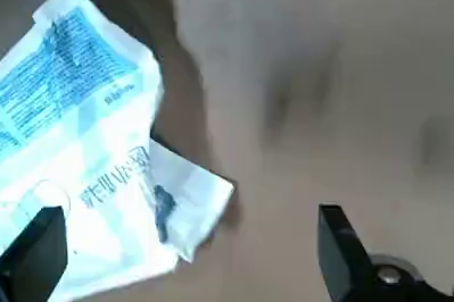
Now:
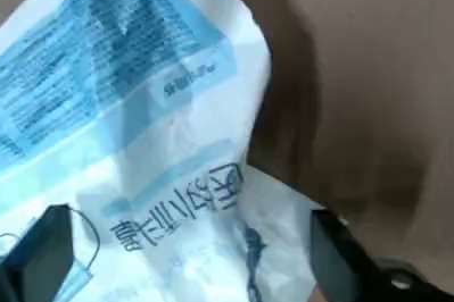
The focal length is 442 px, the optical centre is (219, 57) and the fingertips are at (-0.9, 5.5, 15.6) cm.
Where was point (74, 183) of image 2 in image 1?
[51, 163]
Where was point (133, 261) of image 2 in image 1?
[91, 214]
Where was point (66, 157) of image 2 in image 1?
[47, 145]
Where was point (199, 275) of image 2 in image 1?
[132, 222]
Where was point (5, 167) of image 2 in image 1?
[8, 154]
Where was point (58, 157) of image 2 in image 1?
[42, 145]
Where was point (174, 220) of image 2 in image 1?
[114, 185]
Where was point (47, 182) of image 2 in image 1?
[35, 163]
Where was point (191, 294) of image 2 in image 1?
[129, 236]
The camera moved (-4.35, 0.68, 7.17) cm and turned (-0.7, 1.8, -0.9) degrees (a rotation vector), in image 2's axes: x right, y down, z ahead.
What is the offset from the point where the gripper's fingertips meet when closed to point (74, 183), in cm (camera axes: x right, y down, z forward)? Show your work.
In image 1: (51, 163)
Lens distortion: small
With the camera's turn undone = (51, 163) rotated by (0.7, -1.8, 0.9) degrees = (34, 156)
Parallax in x = 34 - 74 = -40 px
Pixels from centre = 34 - 219 = -185 px
Depth = (focal length · move right - pixels from centre · move ahead) / parallax = (442 · (-4.35) - (-185) · 7.17) / (-40) = (-1922.7 - (-1326.45)) / (-40) = -596.25 / (-40) = 14.9 cm
Right of the camera = (x - centre x) · depth / focal length = (74 - 219) · 14.9 / 442 = -4.9 cm
Down from the camera = (y - centre y) · depth / focal length = (183 - 57) · 14.9 / 442 = 4.2 cm
From the fingertips = (right, down, depth) - fingertips = (-4.9, 4.2, 14.9) - (-0.9, 5.5, 15.6) = (-4.0, -1.3, -0.7) cm
Is that point where the fingertips would close? maybe
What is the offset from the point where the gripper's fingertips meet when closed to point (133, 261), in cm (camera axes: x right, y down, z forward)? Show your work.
In image 1: (91, 214)
Lens distortion: small
With the camera's turn undone = (91, 214) rotated by (0.7, -1.8, 0.9) degrees = (74, 207)
Parallax in x = 74 - 133 = -59 px
Pixels from centre = 74 - 219 = -145 px
Depth = (focal length · move right - pixels from centre · move ahead) / parallax = (442 · (-4.35) - (-145) · 7.17) / (-59) = (-1922.7 - (-1039.65)) / (-59) = -883.05 / (-59) = 15.0 cm
Right of the camera = (x - centre x) · depth / focal length = (133 - 219) · 15.0 / 442 = -2.9 cm
Down from the camera = (y - centre y) · depth / focal length = (261 - 57) · 15.0 / 442 = 6.9 cm
From the fingertips = (right, down, depth) - fingertips = (-2.9, 6.9, 15.0) - (-0.9, 5.5, 15.6) = (-2.0, 1.4, -0.6) cm
Is that point where the fingertips would close? maybe
